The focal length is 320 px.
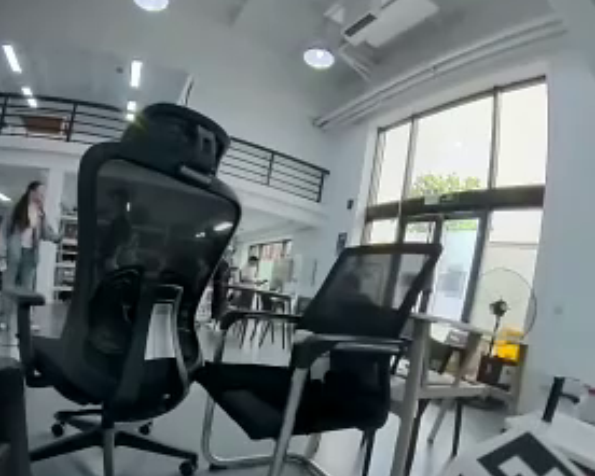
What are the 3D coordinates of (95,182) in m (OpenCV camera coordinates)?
(-0.435, -0.149, 0.672)

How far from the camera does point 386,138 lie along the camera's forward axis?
19.150 ft

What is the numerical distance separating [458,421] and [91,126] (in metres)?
6.056

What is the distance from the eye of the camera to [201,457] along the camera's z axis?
3.356ft

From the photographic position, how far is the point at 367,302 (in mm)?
1031

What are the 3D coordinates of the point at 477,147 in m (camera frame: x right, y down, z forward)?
(2.430, -1.344, 4.454)

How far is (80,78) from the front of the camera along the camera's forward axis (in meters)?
5.001

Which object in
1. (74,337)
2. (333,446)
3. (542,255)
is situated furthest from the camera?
(542,255)

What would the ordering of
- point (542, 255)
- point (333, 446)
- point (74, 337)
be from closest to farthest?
point (74, 337) → point (333, 446) → point (542, 255)

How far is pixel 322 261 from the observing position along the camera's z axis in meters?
5.996

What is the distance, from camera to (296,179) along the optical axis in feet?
20.285

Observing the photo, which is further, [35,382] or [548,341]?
[548,341]

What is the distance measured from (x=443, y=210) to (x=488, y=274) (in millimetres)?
1190

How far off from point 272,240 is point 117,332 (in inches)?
215.34

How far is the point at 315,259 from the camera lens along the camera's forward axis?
19.930 ft

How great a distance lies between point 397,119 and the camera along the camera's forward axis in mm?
5537

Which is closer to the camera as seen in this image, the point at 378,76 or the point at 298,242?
the point at 378,76

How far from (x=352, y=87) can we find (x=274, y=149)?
175.7cm

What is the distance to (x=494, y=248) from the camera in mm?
4006

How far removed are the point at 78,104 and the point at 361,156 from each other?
4.693 metres

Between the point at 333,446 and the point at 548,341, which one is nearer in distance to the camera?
the point at 333,446

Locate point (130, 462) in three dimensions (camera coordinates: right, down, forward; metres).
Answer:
(-0.606, 0.772, 0.875)

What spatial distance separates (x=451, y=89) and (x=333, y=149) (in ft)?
7.872
